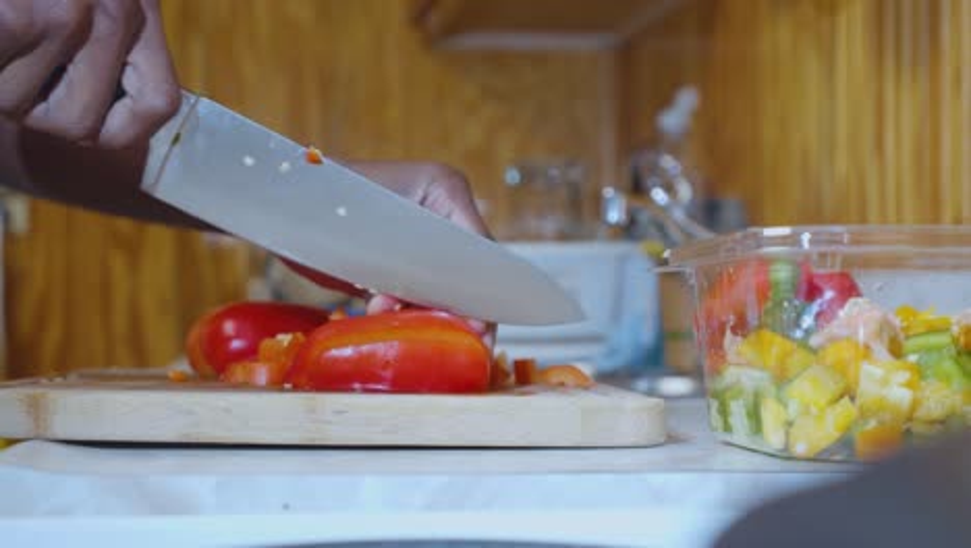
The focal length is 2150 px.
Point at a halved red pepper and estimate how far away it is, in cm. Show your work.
Pixel: (393, 355)
Opposite edges: (295, 360), (490, 351)
Size in pixels = √((490 − 295)² + (360 − 351)²) = 195 px
Actual size ≈ 8.4 cm
Depth = focal length × actual size / size in pixels = 2150 × 8.4 / 195 = 92.6 cm
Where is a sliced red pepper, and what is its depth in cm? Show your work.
Pixel: (243, 333)
Opposite edges: (187, 351), (324, 310)
Size in pixels = √((324 − 187)² + (351 − 310)²) = 143 px
Actual size ≈ 7.3 cm
Depth = focal length × actual size / size in pixels = 2150 × 7.3 / 143 = 109.8 cm
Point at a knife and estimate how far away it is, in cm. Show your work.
Pixel: (341, 221)
Opposite edges: (150, 142), (577, 320)
Size in pixels = √((577 − 150)² + (320 − 142)²) = 463 px
Actual size ≈ 21.5 cm
Depth = focal length × actual size / size in pixels = 2150 × 21.5 / 463 = 99.8 cm
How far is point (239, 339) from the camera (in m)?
1.091
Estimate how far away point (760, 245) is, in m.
0.860
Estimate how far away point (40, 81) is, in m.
0.917
